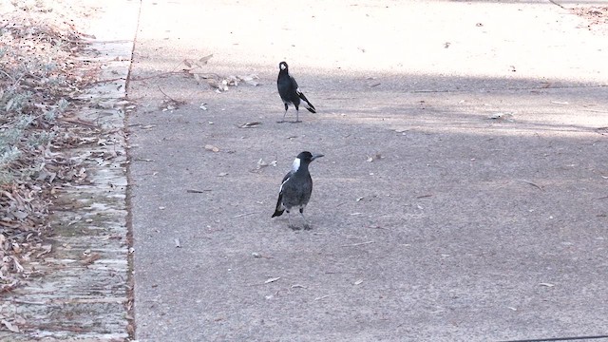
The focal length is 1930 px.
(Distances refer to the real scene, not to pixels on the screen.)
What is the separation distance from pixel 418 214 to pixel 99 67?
27.6 ft

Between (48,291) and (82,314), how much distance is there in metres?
0.59

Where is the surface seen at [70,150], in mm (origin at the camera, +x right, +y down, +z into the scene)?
(-1890, -165, 15609)

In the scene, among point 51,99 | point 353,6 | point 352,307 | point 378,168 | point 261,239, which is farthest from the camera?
point 353,6

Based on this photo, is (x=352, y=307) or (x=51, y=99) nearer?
(x=352, y=307)

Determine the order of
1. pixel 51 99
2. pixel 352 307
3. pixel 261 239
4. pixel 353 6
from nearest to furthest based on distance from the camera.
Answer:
pixel 352 307, pixel 261 239, pixel 51 99, pixel 353 6

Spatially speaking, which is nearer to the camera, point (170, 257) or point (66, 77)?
point (170, 257)

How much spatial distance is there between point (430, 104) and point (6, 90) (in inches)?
169

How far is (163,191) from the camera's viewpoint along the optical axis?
14125 millimetres

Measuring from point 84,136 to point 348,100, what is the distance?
3.82 meters

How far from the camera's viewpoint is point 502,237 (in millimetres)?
12477

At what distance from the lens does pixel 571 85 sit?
20.2 m

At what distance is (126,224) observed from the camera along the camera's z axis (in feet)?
41.8

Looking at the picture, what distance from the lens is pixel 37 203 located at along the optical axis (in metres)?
13.0

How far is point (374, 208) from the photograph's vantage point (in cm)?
1359

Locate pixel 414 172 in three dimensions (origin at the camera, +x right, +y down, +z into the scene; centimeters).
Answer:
(87, 1, 1517)

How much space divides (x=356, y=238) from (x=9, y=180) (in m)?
2.41

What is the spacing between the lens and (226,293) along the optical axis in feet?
35.4

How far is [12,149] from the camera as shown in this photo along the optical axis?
13.8 meters

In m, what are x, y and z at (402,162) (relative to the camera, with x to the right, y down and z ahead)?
(0.80, -0.07, 15.64)

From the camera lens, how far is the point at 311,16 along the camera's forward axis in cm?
2680

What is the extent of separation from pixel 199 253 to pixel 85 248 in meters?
0.71

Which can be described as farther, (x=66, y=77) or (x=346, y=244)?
(x=66, y=77)
